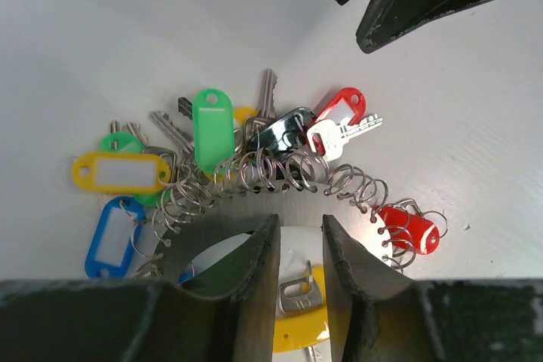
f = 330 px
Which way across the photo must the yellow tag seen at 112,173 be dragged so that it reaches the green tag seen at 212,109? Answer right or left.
Right.
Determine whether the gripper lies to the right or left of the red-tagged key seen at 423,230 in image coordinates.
Left.
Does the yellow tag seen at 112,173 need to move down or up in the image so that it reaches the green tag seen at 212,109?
Up.
